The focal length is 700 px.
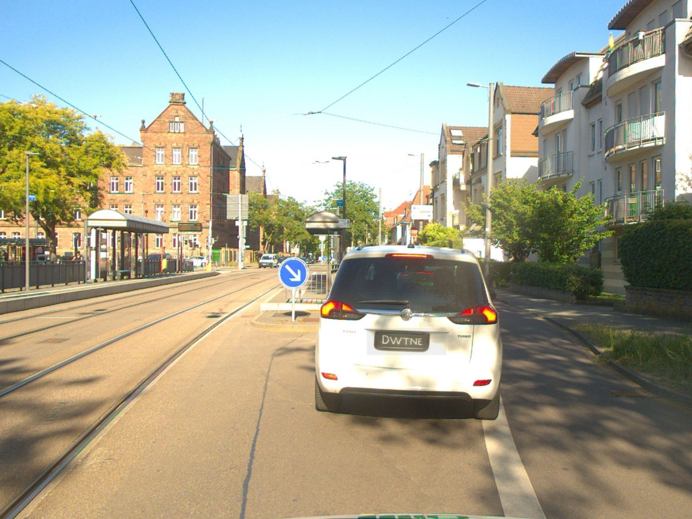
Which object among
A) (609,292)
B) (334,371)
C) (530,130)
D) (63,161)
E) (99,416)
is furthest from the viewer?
(63,161)

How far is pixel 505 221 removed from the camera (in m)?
34.7

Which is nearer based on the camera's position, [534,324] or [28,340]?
[28,340]

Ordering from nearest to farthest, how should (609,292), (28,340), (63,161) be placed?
1. (28,340)
2. (609,292)
3. (63,161)

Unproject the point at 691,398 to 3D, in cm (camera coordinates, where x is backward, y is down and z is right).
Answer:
(-769, 148, 388)

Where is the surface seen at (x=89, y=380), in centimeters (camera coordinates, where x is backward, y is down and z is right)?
(-875, 142, -316)

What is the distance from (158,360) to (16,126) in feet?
158

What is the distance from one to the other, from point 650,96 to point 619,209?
170 inches

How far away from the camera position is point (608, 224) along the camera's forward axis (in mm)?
28823

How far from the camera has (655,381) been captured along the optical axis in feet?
28.6

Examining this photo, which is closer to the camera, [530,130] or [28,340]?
[28,340]

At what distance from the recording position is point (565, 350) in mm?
12008

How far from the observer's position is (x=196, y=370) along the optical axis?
952 centimetres

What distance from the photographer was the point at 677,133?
2444 centimetres

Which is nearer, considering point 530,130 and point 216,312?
point 216,312

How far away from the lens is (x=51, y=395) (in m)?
7.89

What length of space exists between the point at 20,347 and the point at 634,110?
24.6 m

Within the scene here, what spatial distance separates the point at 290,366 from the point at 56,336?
19.3 feet

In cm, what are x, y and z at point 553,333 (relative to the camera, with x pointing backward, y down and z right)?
(-1472, 151, 442)

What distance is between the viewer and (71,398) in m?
7.71

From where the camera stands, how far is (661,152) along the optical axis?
25559mm

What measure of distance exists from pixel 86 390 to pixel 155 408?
1440 millimetres

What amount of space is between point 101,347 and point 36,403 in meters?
4.51
